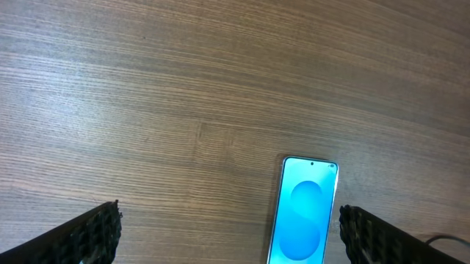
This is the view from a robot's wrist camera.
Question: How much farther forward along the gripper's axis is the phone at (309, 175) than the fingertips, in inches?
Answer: 6.2 inches

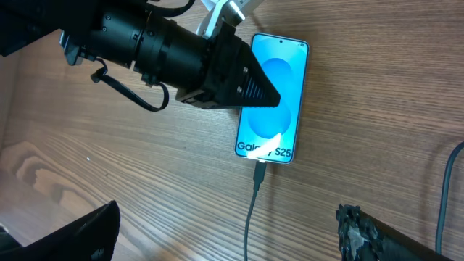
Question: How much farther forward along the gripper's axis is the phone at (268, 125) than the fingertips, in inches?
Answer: 7.5 inches

